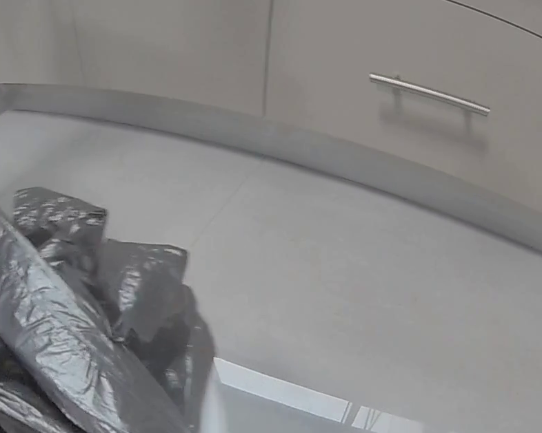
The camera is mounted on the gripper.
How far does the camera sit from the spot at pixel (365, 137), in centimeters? The spot at pixel (365, 137) has a depth from the camera of 51.8 cm.
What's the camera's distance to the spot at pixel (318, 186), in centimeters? The spot at pixel (318, 186) has a depth from the camera of 63.3 cm.
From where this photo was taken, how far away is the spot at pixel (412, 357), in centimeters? The spot at pixel (412, 357) has a depth from the camera of 38.5 cm.
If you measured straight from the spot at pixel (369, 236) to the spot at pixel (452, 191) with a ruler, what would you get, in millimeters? The estimated distance from the spot at pixel (452, 191) to the spot at pixel (369, 236) is 168 mm.
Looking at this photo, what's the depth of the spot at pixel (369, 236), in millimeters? In this image, the depth of the spot at pixel (369, 236) is roughly 542 mm.
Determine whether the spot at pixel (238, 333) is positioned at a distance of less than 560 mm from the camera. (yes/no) Yes
